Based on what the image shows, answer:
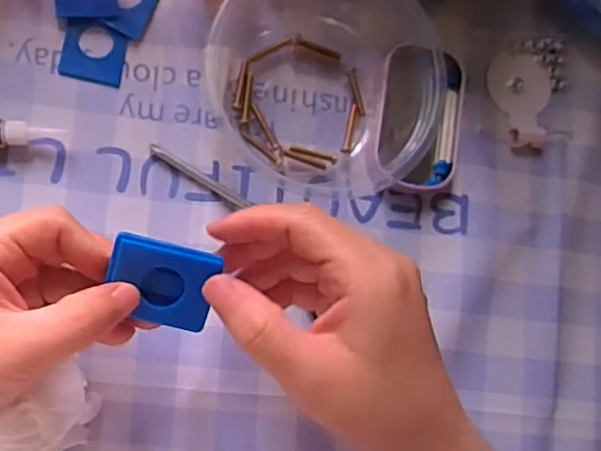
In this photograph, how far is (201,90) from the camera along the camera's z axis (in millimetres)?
333

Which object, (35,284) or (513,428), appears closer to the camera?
(35,284)

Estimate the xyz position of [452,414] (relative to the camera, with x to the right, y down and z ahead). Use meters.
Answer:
(0.055, 0.073, 0.253)

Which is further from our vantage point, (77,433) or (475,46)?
(475,46)

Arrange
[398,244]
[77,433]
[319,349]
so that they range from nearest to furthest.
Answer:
[319,349] < [77,433] < [398,244]

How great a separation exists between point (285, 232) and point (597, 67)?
0.263m

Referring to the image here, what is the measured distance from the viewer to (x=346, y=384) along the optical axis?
23.3 cm

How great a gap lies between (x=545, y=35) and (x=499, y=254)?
13.0cm

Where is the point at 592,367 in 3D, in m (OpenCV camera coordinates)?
(0.156, 0.081, 0.387)

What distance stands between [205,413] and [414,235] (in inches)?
5.92

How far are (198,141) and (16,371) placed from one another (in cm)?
16.0

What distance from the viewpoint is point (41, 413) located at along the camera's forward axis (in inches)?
9.92

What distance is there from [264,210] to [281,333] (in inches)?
1.91

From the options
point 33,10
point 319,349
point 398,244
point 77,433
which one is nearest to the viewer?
point 319,349

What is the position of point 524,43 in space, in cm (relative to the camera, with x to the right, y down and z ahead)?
(12.0, -10.1, 40.5)

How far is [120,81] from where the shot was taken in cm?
32.3

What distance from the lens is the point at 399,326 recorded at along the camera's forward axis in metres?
0.235

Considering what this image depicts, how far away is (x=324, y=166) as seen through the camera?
349mm

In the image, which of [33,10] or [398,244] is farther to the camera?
[398,244]

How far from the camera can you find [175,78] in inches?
13.05

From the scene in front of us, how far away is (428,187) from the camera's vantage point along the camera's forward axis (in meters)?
0.369

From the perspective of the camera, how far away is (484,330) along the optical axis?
1.214 feet

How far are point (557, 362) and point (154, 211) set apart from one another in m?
0.237
